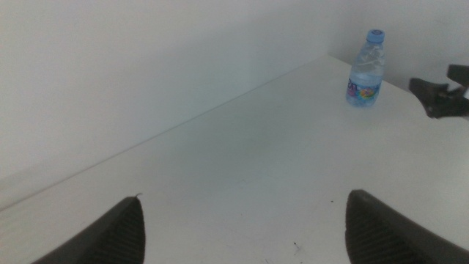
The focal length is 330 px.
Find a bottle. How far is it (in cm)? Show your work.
Pixel: (366, 70)
Endpoints: (360, 106), (375, 29)
Span in pixels = sqrt((375 - 360)^2 + (106 - 29)^2) = 78 px
True span: about 16.0 cm
Distance from the camera = focal length * true span / span in pixels = 330 * 16.0 / 78 = 67.7 cm
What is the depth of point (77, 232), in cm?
54.2
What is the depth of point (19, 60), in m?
0.477
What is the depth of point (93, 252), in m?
0.081
